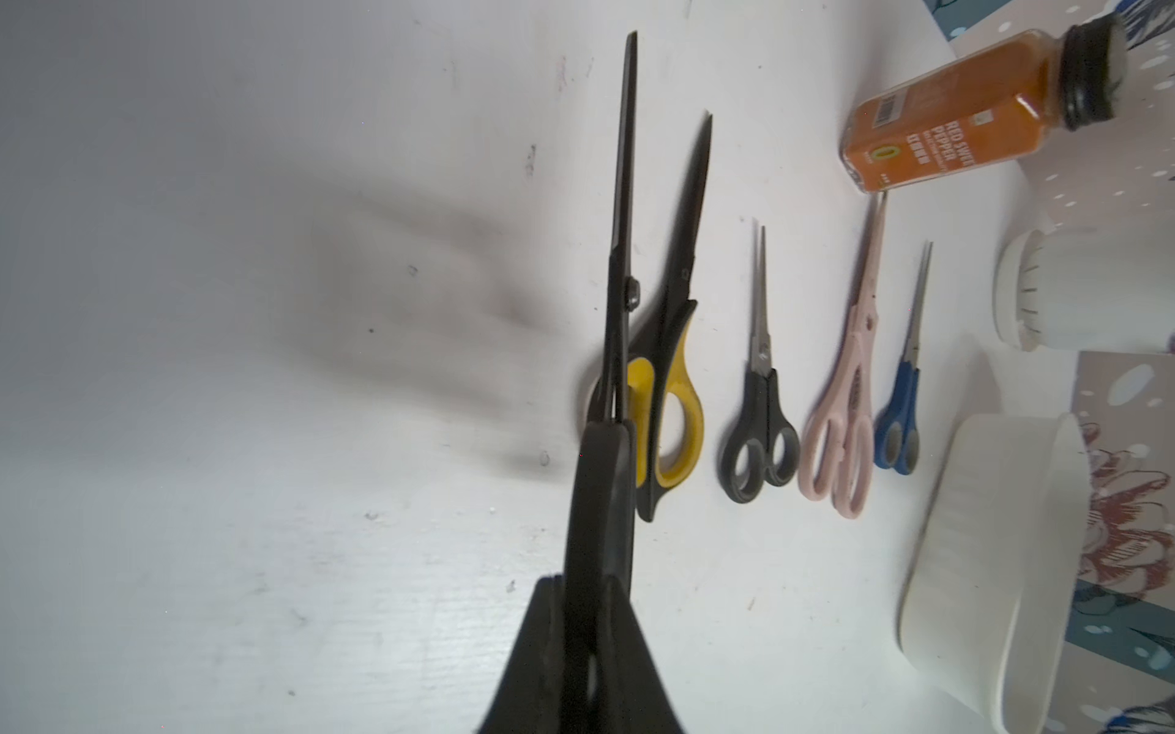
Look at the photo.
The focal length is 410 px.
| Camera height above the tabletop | 15.0 centimeters |
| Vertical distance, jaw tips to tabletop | 7.1 centimeters |
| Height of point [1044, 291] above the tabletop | 3.5 centimeters |
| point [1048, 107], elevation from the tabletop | 8.8 centimeters |
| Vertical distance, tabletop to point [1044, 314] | 3.5 centimeters |
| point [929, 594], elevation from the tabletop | 1.7 centimeters |
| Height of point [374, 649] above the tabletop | 0.0 centimeters |
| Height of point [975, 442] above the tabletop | 1.8 centimeters |
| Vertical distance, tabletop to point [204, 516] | 0.0 centimeters |
